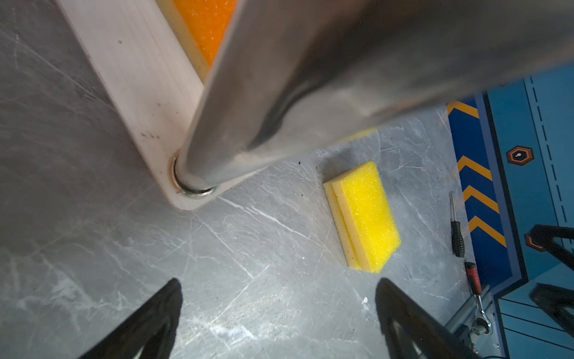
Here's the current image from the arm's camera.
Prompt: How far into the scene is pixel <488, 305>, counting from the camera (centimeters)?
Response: 55.2 cm

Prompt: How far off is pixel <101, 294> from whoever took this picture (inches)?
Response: 5.6 in

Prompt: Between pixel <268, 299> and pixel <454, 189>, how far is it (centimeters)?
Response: 57.4 cm

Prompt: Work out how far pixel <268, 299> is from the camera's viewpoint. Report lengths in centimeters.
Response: 21.1 cm

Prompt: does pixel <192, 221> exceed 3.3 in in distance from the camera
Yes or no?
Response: yes

